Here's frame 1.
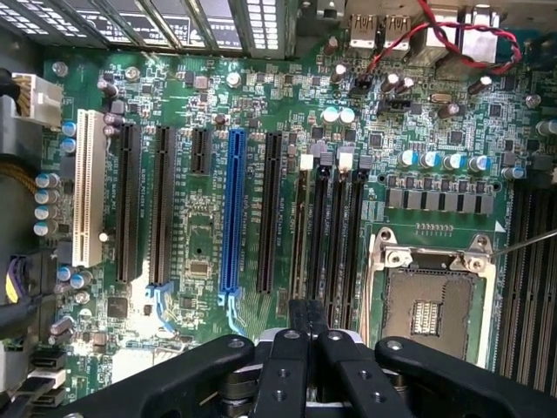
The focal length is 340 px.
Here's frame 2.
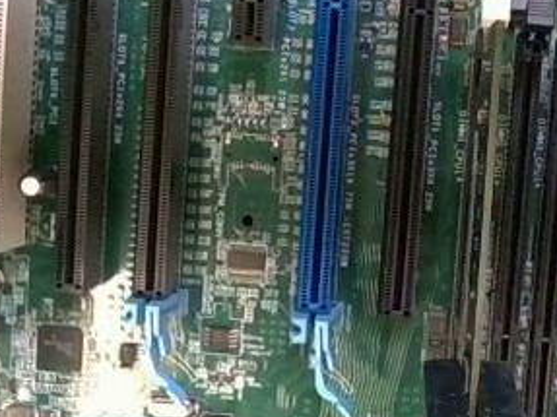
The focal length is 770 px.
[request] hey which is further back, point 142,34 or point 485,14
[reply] Point 142,34
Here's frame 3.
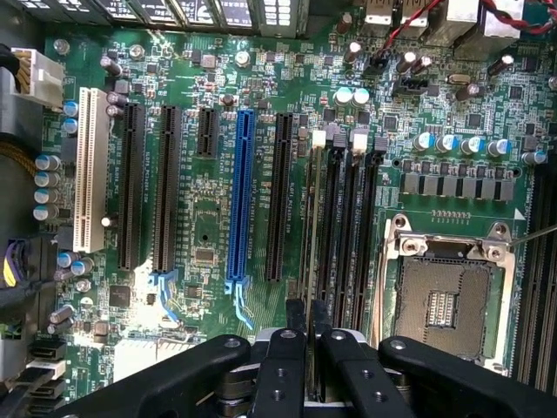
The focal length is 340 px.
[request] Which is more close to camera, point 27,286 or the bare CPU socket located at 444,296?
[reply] Point 27,286
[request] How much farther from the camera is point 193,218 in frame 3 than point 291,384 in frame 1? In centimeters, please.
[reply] 10.9 centimeters
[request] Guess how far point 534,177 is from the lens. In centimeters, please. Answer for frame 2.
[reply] 18.4 centimeters
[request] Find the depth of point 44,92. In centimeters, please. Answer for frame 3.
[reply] 17.2 centimeters
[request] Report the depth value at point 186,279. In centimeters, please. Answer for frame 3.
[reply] 19.3 centimeters
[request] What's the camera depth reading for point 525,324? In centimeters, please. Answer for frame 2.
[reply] 18.8 centimeters
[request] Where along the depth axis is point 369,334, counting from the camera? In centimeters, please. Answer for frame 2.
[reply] 19.8 centimeters
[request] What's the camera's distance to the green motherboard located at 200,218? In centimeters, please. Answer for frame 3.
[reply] 19.0 centimeters
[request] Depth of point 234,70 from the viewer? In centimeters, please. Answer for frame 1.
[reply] 19.3 centimeters
